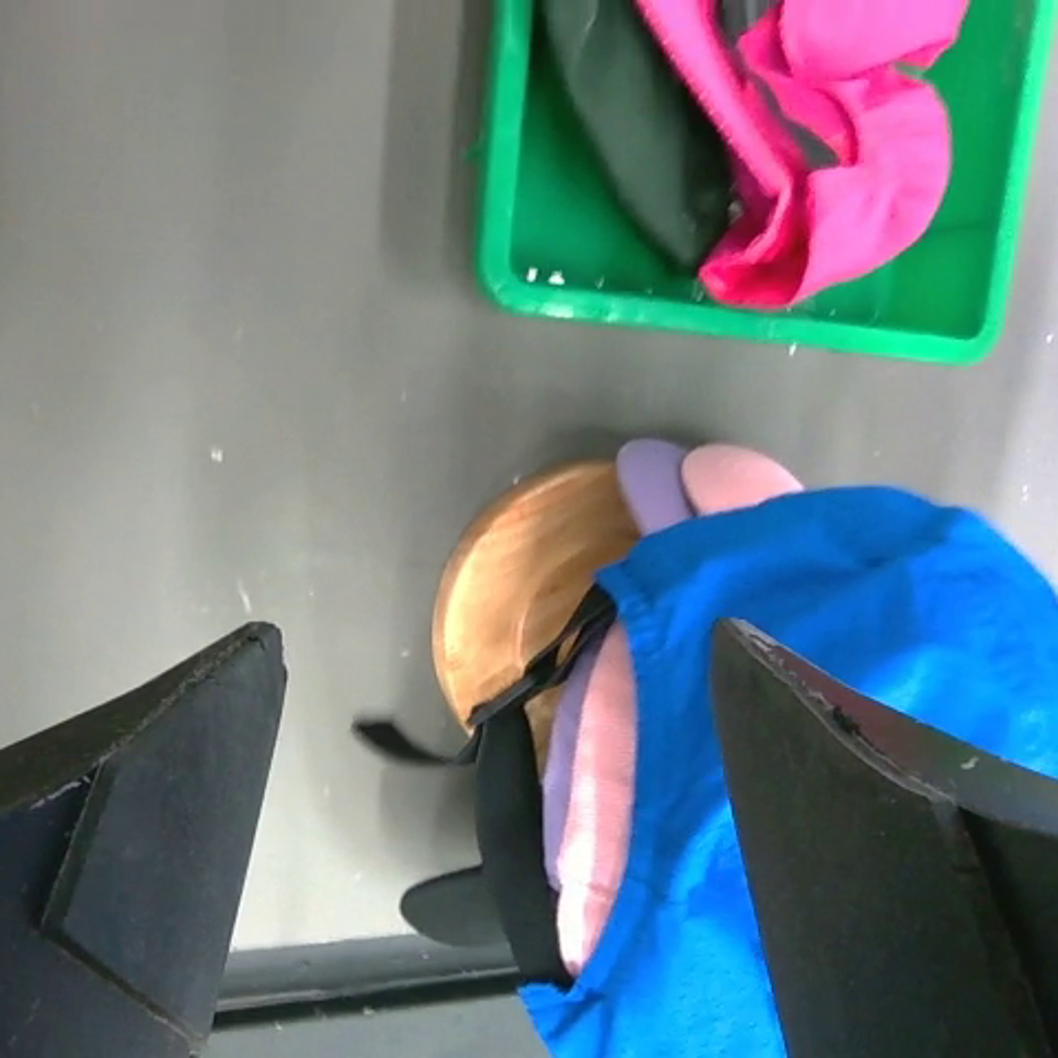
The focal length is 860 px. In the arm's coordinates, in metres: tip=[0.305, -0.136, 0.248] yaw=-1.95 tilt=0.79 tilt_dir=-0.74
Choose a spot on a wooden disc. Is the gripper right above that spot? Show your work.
Wooden disc: pixel (523, 567)
Going straight down, the gripper lands at: (318, 504)
Offset right in the image ≈ 0.086 m
Offset up in the image ≈ -0.029 m
Image right, in the arm's axes = (cos(yaw), sin(yaw)) = (cos(-1.95), sin(-1.95)) = (-0.370, -0.929)
Image up, in the arm's axes = (-sin(yaw), cos(yaw)) = (0.929, -0.370)
Move = offset right * image right + offset up * image up = 0.086 * (-0.370, -0.929) + (-0.029) * (0.929, -0.370) = (-0.059, -0.069) m
Target = tip + move = (0.305, -0.136) + (-0.059, -0.069) = (0.246, -0.205) m
Distance to move = sqrt((-0.059)^2 + (-0.069)^2) = 0.091 m
Lined up (within 0.02 m)? 0.091 >= 0.02, so no
